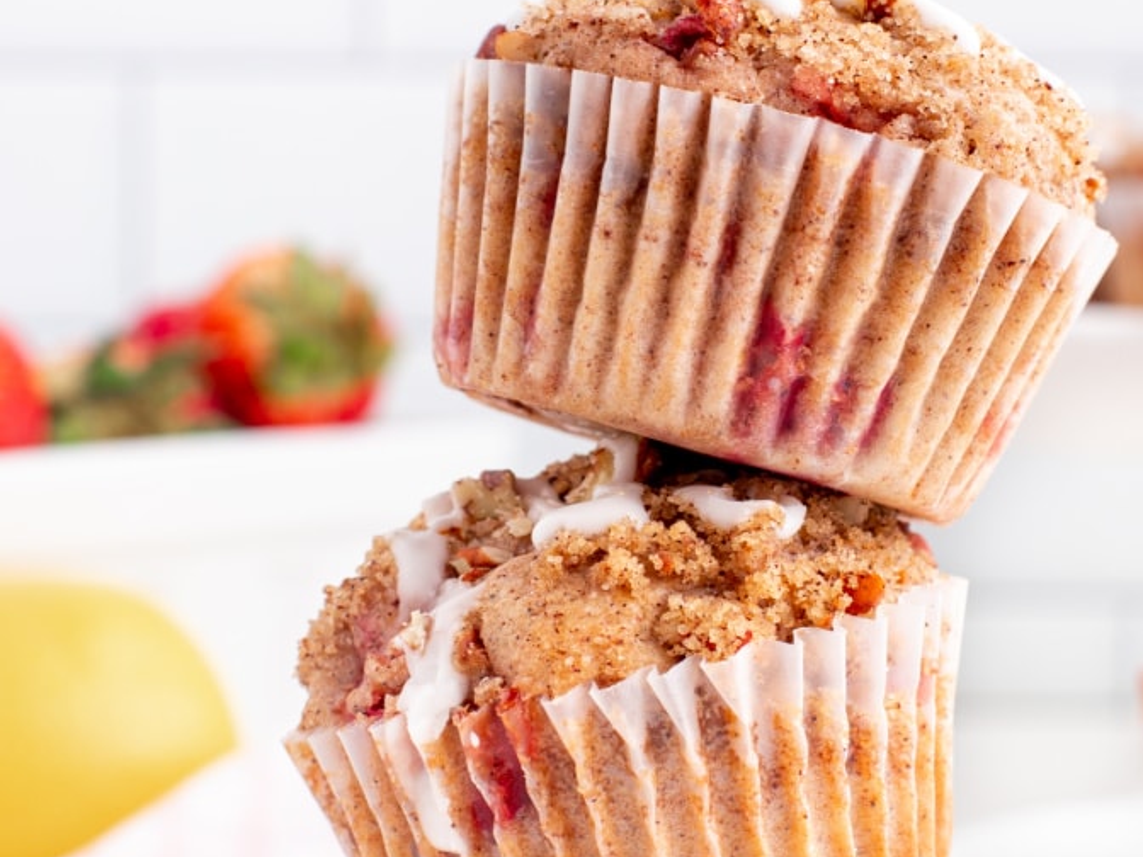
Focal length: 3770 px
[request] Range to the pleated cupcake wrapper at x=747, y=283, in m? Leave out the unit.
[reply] 0.384
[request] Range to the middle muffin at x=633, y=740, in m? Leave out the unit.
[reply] 0.387
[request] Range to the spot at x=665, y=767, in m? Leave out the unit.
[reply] 0.388
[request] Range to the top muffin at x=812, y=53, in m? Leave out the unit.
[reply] 0.383
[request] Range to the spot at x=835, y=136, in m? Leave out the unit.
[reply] 0.379
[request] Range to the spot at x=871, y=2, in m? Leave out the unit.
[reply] 0.391
